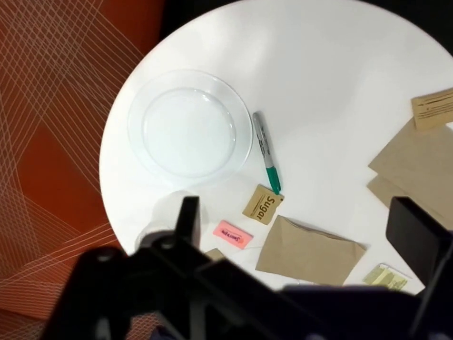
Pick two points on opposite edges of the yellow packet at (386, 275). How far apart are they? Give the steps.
Real size ~ 7.4 cm
Endpoints: (368, 272), (409, 280)
Apparent size = sqrt((409 - 368)**2 + (280 - 272)**2) = 42 px
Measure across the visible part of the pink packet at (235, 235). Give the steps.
Real size ~ 6.2 cm
Endpoints: (217, 226), (248, 242)
Apparent size = sqrt((248 - 217)**2 + (242 - 226)**2) = 35 px
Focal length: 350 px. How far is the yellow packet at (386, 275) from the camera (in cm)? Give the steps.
Distance from the camera = focal length * real size / apparent size = 350 * 7.4 / 42 = 61.7 cm
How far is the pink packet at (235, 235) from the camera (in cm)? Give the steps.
Distance from the camera = focal length * real size / apparent size = 350 * 6.2 / 35 = 62.0 cm
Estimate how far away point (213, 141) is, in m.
0.52
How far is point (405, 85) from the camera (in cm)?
46.5
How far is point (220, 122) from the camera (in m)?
0.51
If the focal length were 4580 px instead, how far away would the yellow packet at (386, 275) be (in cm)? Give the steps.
Distance from the camera = focal length * real size / apparent size = 4580 * 7.4 / 42 = 807.0 cm
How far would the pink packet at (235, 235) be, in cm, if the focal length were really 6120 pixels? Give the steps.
Distance from the camera = focal length * real size / apparent size = 6120 * 6.2 / 35 = 1084.1 cm
